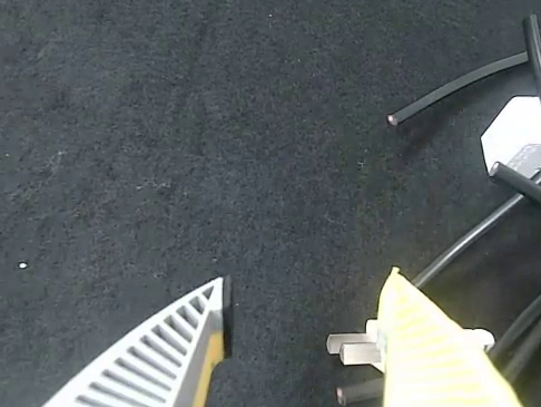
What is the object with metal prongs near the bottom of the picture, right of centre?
It is an electrical plug, partly hidden behind one of your gripper's fingers.
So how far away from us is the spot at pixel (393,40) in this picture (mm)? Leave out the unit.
233
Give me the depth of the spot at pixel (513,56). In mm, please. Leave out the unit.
228
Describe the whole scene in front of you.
Your two gripper fingers reach up from the bottom of the view over a dark, fabric-like surface. Black cables, a plug with metal prongs and a white angular object lie towards the right side, while the left side is mostly bare.
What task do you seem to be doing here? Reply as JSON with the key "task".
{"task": "reaching toward items on a dark surface, possibly to pick one up"}
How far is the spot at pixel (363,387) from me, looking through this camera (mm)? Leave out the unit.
160
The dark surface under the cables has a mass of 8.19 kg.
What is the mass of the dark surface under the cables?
The dark surface has a mass of 8.19 kg.
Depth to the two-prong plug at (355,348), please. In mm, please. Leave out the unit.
154
